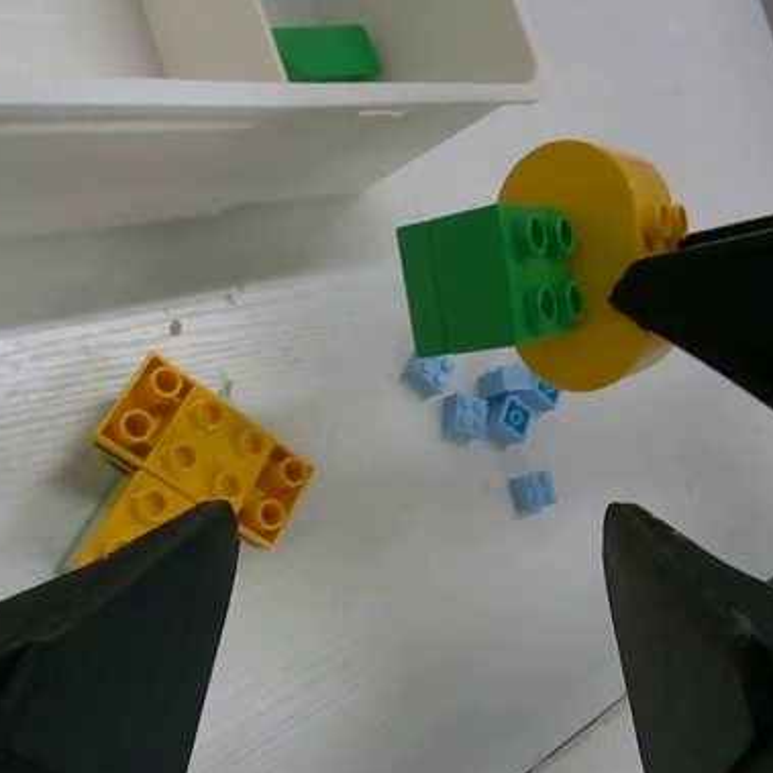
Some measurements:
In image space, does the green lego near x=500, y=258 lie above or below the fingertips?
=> above
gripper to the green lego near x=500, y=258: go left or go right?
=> right
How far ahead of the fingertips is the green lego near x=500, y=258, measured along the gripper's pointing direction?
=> roughly 6.2 cm
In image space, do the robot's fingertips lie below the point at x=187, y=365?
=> yes
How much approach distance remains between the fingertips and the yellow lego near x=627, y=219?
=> roughly 8.0 cm
